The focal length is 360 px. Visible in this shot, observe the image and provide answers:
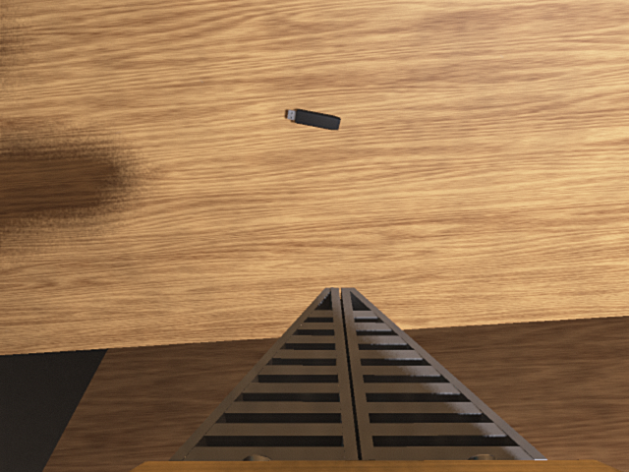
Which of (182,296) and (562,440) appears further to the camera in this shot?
(562,440)

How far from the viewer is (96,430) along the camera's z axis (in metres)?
0.623

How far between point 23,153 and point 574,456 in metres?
0.798

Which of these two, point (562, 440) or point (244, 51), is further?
point (562, 440)

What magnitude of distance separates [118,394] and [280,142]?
620 millimetres

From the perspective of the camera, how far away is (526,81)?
298 mm

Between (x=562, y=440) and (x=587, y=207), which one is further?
(x=562, y=440)

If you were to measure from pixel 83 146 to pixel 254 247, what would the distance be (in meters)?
0.184

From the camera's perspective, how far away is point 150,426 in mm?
621

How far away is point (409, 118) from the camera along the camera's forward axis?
0.314 metres

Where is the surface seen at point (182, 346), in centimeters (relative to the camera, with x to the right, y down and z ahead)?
(-27.9, 23.3, 75.5)

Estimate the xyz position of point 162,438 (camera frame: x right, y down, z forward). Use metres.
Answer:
(-0.256, 0.340, 0.603)

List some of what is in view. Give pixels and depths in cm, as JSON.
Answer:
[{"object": "plug", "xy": [314, 119], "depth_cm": 30.5}]

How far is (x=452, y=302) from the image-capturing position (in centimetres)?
44.9

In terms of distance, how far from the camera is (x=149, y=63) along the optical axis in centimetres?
28.4

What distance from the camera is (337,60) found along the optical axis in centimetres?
28.6

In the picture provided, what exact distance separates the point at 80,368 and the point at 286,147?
5.874 feet

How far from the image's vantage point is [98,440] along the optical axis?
60.8 cm
